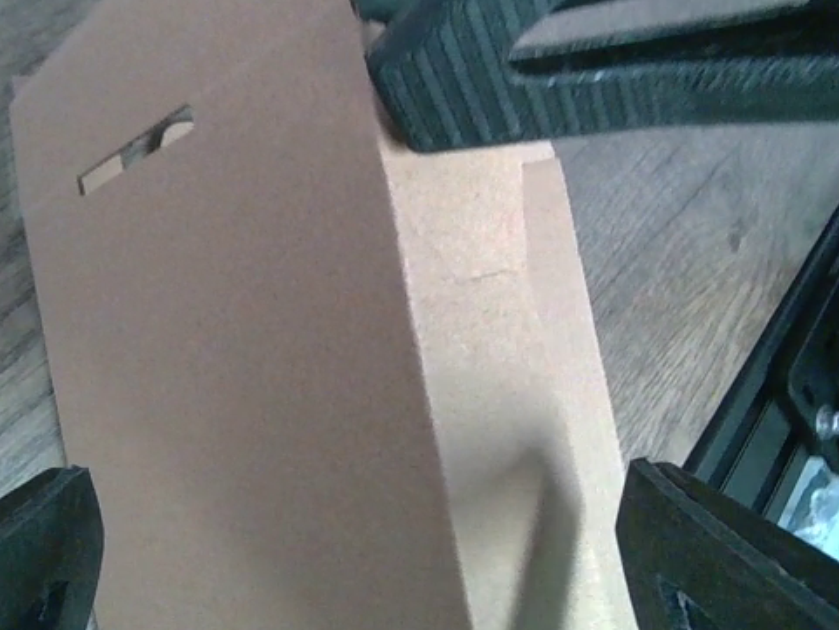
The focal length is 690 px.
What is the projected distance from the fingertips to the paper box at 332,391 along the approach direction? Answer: The paper box at 332,391: 0.7 cm.
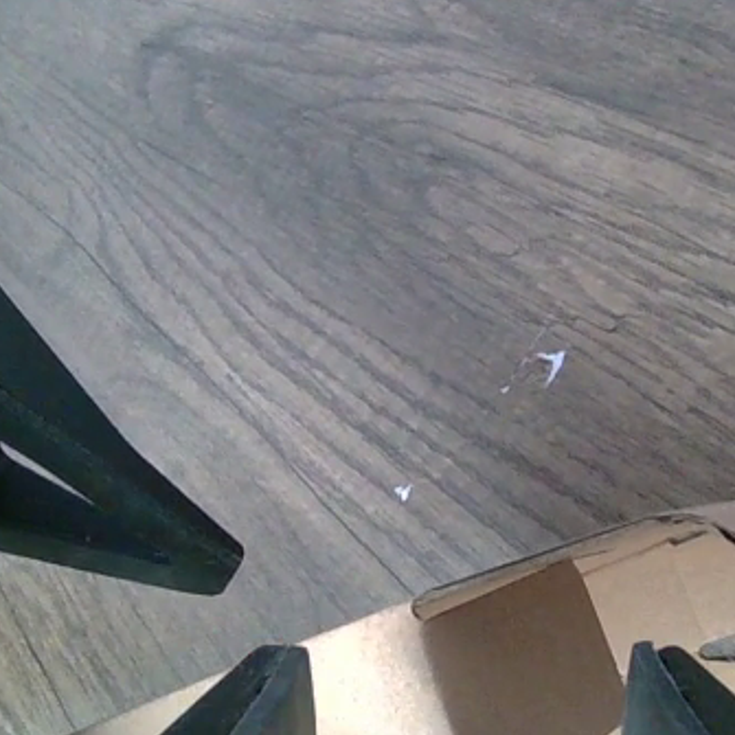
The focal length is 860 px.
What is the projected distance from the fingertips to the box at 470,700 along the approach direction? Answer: The box at 470,700: 1.3 cm.
